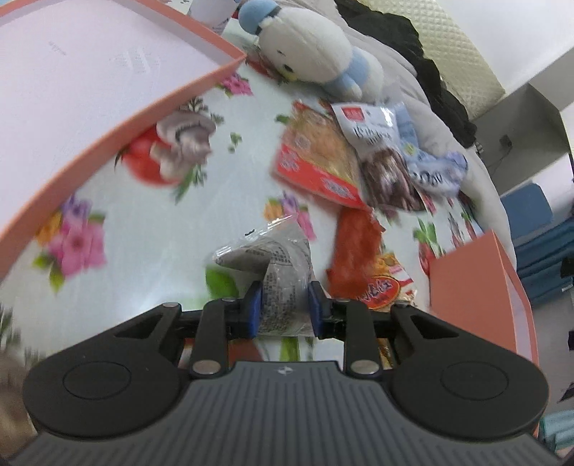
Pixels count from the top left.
- If I drew a straight line from the spot at pixel [105, 246] to the gray snack packet at pixel [276, 267], how long would it be? In centimeters, please. Answer in a sentence.
- The estimated distance from the gray snack packet at pixel [276, 267] to the spot at pixel [105, 246] is 10.6 centimetres.
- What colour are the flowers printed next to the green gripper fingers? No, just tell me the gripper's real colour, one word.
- Black
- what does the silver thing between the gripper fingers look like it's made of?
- Crinkled foil or shiny plastic
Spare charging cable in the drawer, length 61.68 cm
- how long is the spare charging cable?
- The spare charging cable is 61.68 cm long.
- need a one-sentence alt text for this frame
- A black gripper reaches over a floral-patterned surface scattered with small packets, with a plush toy in the background.
- Compare the spot at pixel [458, 129] with the spot at pixel [375, 83]: which one is closer to the camera? Answer in a sentence.
- Of the spot at pixel [458, 129] and the spot at pixel [375, 83], nearest the camera position is the spot at pixel [375, 83].
